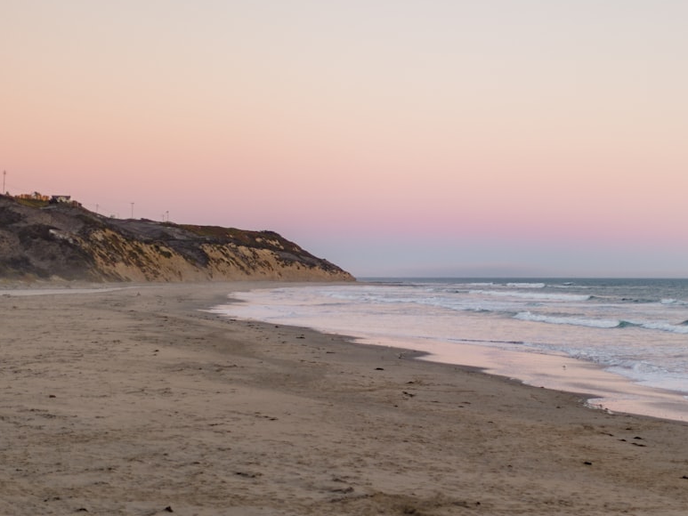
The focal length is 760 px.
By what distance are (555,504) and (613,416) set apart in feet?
19.1

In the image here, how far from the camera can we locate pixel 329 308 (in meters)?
46.1

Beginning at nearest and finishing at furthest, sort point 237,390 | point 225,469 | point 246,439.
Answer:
point 225,469, point 246,439, point 237,390

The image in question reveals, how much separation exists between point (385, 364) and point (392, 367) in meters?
0.75

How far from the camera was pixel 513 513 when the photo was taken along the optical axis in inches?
240

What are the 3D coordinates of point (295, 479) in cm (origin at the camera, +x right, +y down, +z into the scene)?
(-43, 201, 690)

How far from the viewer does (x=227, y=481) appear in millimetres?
6712

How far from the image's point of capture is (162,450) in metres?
7.78

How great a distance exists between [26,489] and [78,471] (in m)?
0.67

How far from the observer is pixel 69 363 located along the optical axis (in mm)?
14276

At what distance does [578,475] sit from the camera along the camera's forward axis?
7630mm

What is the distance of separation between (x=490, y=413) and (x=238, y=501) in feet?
20.3

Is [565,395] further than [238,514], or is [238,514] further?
[565,395]

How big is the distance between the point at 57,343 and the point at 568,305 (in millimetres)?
43672

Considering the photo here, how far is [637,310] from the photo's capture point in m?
50.4

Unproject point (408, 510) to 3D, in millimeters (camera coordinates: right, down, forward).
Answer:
(519, 2040, 6064)

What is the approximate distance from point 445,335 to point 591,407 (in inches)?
594

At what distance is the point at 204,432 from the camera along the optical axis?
8.70 m

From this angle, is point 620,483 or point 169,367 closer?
point 620,483

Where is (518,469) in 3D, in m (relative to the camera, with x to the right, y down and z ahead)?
(1.82, 2.21, 7.78)

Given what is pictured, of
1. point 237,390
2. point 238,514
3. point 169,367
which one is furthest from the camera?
point 169,367

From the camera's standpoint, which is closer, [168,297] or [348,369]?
[348,369]

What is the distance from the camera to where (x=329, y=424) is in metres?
9.69
